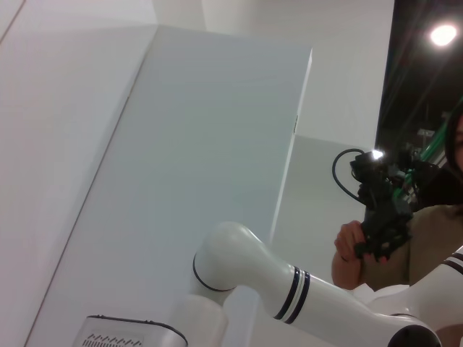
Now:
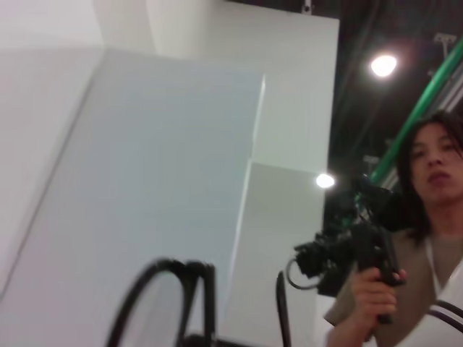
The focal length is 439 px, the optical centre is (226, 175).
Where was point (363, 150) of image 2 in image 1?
[418, 123]
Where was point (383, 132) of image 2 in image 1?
[440, 105]
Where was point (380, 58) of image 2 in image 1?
[440, 28]
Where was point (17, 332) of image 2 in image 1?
[80, 287]
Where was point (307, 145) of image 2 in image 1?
[355, 119]
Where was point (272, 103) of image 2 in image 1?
[321, 76]
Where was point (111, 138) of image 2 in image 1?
[162, 113]
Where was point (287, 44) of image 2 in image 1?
[339, 14]
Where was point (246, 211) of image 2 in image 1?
[291, 184]
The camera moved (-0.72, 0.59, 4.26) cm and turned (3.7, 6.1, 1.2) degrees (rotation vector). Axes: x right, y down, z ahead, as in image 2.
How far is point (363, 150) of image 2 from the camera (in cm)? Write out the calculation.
In image 1: (418, 123)
Lens distortion: small
Corrected for the turn = (418, 123) rotated by (-3.7, -6.1, -1.2) degrees = (363, 150)
Parallax in x = 363 - 363 = 0 px, too small to triangulate
Estimated depth: about 468.5 cm
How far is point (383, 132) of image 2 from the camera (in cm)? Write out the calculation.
In image 1: (440, 105)
Lens distortion: small
Corrected for the turn = (440, 105) rotated by (-3.7, -6.1, -1.2) degrees = (382, 133)
Parallax in x = 382 - 383 = -1 px, too small to triangulate
Estimated depth: about 437.9 cm
